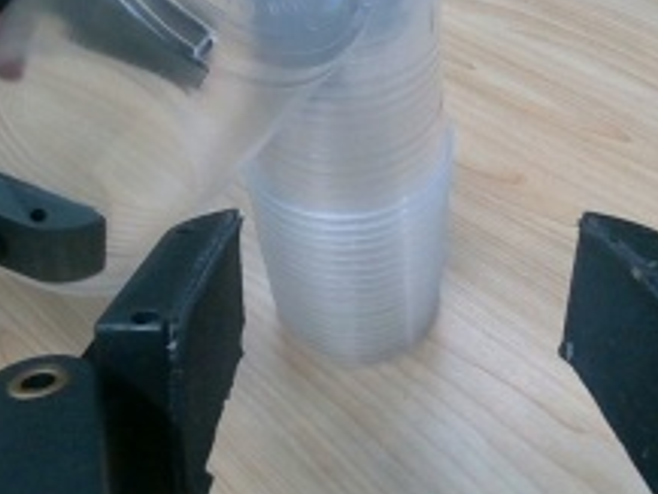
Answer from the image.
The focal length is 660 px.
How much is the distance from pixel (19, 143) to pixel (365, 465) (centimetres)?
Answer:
Close to 16.7 centimetres.
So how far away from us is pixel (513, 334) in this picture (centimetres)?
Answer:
Roughly 27.2 centimetres from the viewpoint.
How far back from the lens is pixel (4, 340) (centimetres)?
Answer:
It's roughly 28.6 centimetres from the lens.
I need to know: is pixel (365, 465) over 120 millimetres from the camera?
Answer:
yep
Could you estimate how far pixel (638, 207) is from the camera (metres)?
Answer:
Looks like 0.311 metres.
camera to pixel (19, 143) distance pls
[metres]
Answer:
The depth is 0.131 metres.
